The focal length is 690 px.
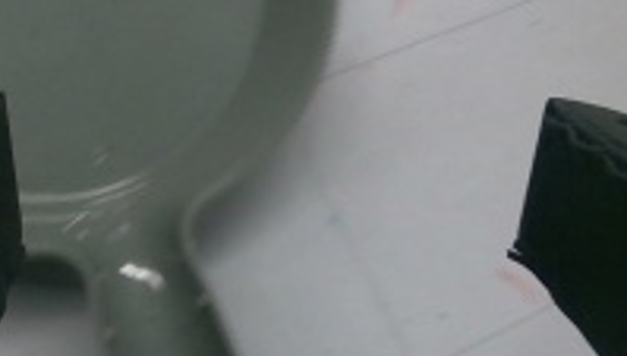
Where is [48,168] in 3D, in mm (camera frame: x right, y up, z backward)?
(-76, 3, -190)

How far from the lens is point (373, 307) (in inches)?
7.72

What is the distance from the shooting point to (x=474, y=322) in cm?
20.0

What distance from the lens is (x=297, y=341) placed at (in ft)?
0.616

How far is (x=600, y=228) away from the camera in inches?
3.71

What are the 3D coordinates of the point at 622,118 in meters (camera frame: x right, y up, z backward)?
(0.043, 0.008, -0.103)

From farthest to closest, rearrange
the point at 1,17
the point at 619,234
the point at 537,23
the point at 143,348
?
the point at 537,23, the point at 1,17, the point at 143,348, the point at 619,234

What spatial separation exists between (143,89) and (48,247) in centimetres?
5.6

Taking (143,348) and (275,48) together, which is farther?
(275,48)

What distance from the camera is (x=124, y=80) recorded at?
20.4cm

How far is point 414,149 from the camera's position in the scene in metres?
0.216

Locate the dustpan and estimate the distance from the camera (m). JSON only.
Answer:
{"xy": [36, 26], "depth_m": 0.204}

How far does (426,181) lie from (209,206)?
0.067m

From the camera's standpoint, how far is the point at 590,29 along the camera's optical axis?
245mm

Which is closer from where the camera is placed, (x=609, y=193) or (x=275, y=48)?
(x=609, y=193)

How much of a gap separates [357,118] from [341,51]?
0.076 ft

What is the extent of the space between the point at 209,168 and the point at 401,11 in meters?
0.085

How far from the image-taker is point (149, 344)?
0.178 m
